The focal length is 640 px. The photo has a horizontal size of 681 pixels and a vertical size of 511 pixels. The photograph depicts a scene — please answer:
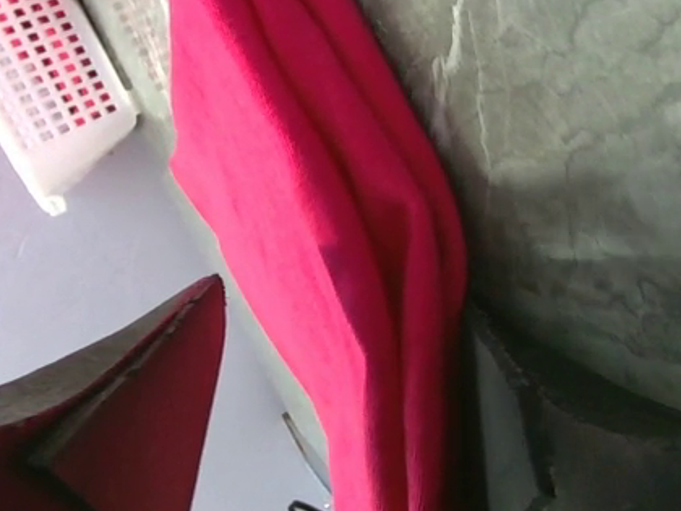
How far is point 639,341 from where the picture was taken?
0.099 metres

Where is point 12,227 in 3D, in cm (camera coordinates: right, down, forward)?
(-36.9, -3.1, 72.0)

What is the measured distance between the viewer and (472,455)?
0.117 metres

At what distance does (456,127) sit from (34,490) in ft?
0.277

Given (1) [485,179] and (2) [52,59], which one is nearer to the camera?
(1) [485,179]

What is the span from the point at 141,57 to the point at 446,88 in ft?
1.084

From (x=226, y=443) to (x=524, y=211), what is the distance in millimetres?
789

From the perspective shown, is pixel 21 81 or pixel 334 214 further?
pixel 21 81

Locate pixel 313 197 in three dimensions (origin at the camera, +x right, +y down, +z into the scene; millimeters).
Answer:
(-5, -11, 115)

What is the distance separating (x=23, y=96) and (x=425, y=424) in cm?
47.4

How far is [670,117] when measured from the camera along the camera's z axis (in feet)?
0.235

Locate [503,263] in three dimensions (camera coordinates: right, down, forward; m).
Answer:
(0.032, 0.002, 0.124)

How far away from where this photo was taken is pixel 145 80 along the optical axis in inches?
16.86

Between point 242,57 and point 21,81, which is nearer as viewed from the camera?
point 242,57

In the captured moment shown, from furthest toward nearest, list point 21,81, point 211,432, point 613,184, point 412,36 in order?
point 211,432 → point 21,81 → point 412,36 → point 613,184

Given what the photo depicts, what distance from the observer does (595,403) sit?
7.9 centimetres

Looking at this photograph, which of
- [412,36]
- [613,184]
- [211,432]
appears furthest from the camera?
[211,432]

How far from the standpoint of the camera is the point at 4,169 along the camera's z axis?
27.91 inches

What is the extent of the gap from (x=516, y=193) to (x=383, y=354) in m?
0.037

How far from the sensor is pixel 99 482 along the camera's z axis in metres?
0.082

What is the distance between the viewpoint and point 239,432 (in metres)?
0.840

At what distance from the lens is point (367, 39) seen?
0.385ft
